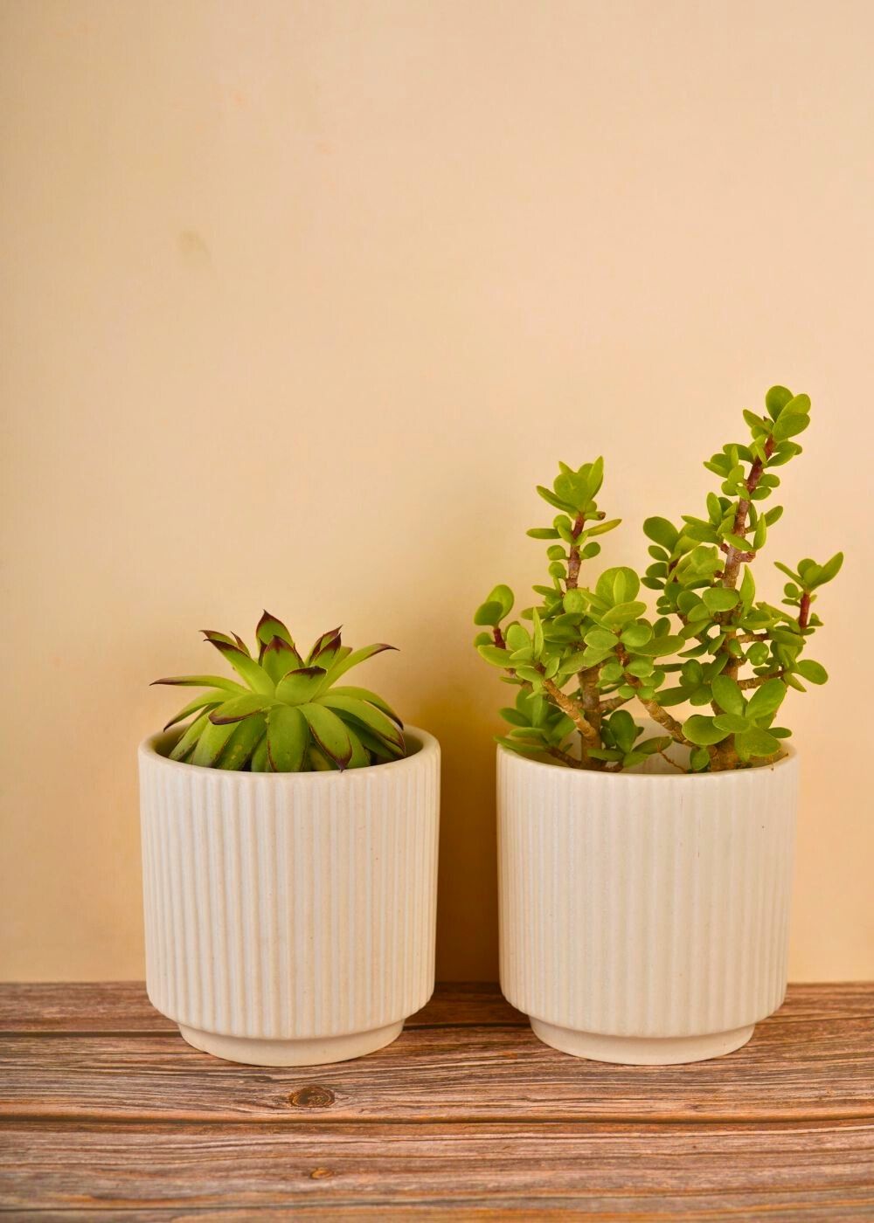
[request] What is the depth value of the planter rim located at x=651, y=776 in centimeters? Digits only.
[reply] 54.4
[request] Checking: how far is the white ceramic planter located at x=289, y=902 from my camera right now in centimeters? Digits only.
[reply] 54.3
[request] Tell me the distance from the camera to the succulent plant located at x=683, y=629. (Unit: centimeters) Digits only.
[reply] 55.6
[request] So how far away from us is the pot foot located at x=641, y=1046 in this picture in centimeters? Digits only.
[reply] 56.3
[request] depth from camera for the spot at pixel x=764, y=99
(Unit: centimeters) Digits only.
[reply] 61.1
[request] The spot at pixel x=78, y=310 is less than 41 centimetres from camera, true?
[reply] nope
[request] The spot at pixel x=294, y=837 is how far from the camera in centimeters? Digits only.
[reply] 54.1
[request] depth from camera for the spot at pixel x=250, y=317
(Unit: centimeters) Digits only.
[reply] 61.4
